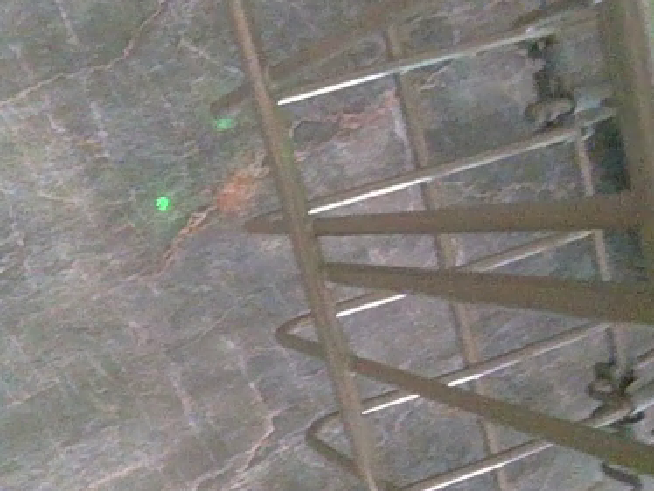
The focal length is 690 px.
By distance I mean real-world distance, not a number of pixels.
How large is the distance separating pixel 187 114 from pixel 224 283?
51mm

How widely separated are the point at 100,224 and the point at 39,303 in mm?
27

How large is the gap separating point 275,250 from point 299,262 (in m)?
0.083

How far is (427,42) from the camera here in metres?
0.241

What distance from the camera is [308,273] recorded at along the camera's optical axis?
0.444 ft

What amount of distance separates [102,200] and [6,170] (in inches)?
1.01

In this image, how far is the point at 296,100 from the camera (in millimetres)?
220

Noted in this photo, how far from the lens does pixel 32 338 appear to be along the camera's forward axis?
185 millimetres

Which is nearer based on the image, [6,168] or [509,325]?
[6,168]

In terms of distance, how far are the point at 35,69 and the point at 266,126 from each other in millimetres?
91

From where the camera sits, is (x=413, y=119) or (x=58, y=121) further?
(x=413, y=119)

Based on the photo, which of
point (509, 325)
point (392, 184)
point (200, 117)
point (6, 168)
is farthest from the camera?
point (509, 325)

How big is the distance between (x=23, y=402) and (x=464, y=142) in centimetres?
16.6

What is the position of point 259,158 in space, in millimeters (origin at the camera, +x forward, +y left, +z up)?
(214, 21, 27)

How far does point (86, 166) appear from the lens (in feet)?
0.632

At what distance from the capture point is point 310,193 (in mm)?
222

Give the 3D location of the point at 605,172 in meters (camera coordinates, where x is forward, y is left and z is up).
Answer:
(0.276, -0.111, 0.029)

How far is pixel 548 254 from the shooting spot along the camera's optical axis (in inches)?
10.40

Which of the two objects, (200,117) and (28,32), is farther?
(200,117)

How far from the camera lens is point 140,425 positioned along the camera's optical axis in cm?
19.8

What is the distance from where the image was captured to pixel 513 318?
257 millimetres

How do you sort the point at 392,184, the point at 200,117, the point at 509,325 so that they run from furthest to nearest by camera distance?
the point at 509,325
the point at 392,184
the point at 200,117

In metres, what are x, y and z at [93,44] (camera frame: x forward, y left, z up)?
(0.194, 0.065, 0.055)
